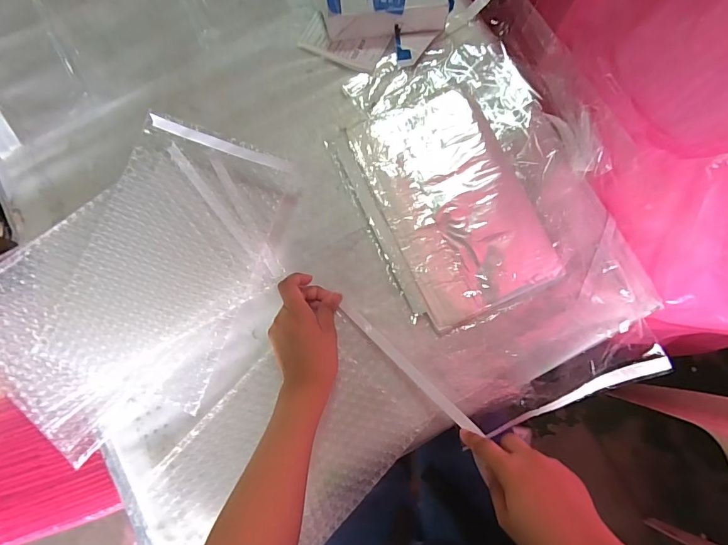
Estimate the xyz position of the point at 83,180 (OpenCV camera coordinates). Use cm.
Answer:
(-34.9, -11.5, 53.3)

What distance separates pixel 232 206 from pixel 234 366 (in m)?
0.187

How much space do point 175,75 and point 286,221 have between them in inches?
9.71

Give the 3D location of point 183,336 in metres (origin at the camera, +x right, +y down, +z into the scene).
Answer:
(-0.201, 0.072, 0.477)

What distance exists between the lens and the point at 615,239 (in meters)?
0.514

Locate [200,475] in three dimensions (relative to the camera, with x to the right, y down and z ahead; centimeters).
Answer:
(-17.9, 22.3, 47.0)

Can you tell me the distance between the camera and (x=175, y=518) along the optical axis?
18.18 inches

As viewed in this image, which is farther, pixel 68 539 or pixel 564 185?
pixel 68 539

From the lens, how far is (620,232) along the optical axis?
521mm

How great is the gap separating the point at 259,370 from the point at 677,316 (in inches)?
20.66

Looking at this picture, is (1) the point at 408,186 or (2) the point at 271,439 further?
(1) the point at 408,186

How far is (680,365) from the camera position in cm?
127.0

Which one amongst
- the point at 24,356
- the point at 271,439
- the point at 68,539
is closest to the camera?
the point at 271,439

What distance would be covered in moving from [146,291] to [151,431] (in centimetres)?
16.0

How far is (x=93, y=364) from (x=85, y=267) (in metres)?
0.108

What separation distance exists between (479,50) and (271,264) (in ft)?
1.243

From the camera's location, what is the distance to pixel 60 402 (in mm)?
463

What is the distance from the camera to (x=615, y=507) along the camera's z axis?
1243 mm

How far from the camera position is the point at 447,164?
517 millimetres

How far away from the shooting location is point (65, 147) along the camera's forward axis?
545 millimetres

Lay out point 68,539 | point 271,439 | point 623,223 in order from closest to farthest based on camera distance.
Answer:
point 271,439
point 623,223
point 68,539

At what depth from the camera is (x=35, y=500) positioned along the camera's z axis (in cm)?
60.2

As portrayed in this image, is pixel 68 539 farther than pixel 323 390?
Yes
